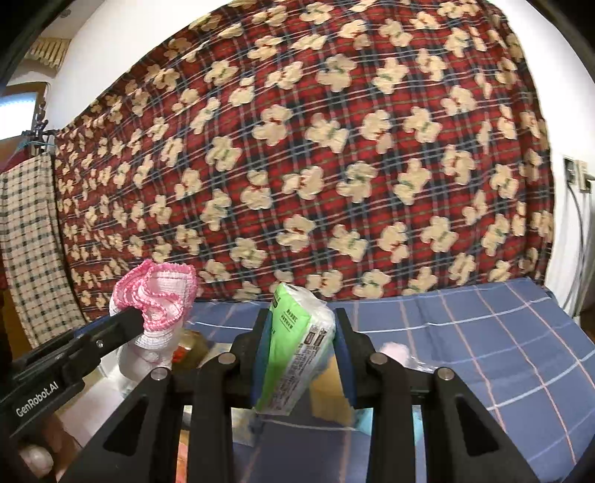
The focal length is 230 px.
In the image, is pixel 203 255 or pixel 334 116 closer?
pixel 334 116

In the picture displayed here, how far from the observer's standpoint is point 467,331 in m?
0.276

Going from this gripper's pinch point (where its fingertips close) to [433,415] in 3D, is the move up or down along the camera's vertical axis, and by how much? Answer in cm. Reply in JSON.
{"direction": "down", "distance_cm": 1.7}

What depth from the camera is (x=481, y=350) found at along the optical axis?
230mm

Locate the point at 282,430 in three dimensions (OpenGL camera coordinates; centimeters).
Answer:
(-1.9, -19.1, -19.6)

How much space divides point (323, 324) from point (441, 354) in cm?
26.5

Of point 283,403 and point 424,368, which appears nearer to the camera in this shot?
point 283,403

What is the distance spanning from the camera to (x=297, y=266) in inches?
17.82

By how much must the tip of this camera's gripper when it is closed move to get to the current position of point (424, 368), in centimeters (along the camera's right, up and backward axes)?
(15.7, -10.7, -10.5)

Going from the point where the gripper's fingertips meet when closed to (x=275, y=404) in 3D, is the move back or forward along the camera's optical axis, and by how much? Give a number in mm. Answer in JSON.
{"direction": "back", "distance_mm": 25}

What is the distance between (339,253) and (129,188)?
1.767ft

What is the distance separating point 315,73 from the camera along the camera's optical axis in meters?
0.301

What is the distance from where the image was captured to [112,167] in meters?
0.452

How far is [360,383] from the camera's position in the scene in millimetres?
68

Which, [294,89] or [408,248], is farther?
[408,248]

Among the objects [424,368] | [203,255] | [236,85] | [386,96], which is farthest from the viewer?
[203,255]

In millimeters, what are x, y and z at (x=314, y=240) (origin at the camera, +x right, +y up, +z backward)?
(26, 29, -426)

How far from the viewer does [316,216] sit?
408 mm

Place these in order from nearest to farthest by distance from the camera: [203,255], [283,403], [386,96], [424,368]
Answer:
1. [283,403]
2. [424,368]
3. [386,96]
4. [203,255]

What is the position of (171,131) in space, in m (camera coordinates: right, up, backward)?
(-0.289, 0.279, -0.399)

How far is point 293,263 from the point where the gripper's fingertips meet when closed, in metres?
0.323

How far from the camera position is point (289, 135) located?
1.174 feet

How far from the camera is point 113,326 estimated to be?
95 mm

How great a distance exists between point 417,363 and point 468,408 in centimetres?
24.2

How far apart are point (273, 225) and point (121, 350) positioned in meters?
0.345

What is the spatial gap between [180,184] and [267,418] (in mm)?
452

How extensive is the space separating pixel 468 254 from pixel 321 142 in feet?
1.182
